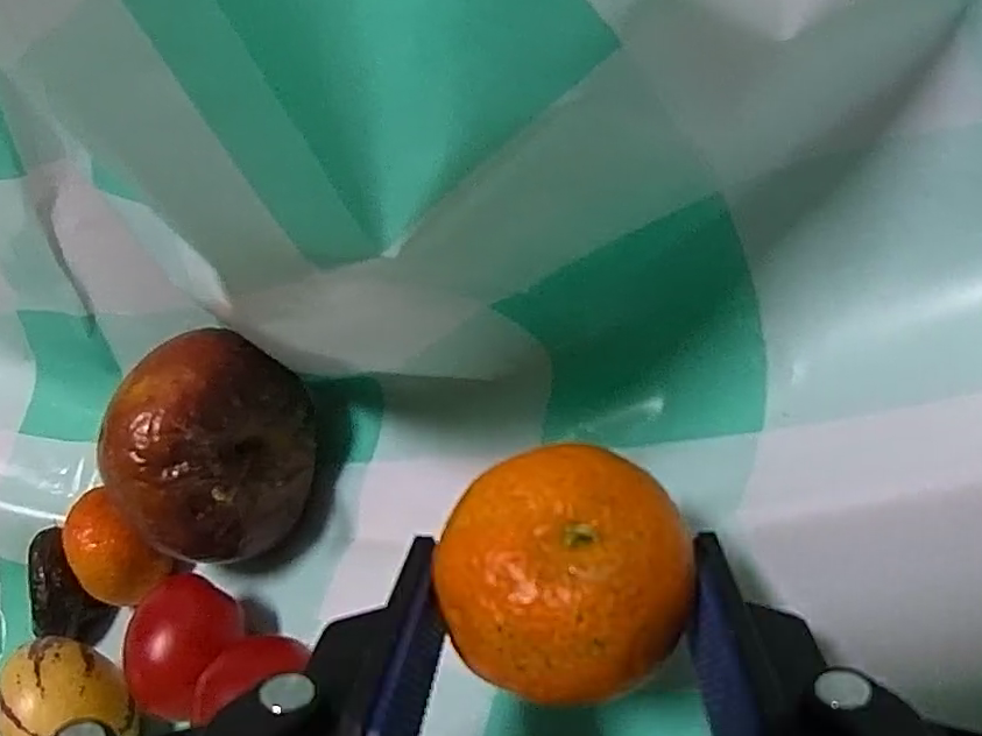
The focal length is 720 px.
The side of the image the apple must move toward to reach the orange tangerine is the right.
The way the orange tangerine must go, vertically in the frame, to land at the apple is up.
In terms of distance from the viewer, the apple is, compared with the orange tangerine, farther.
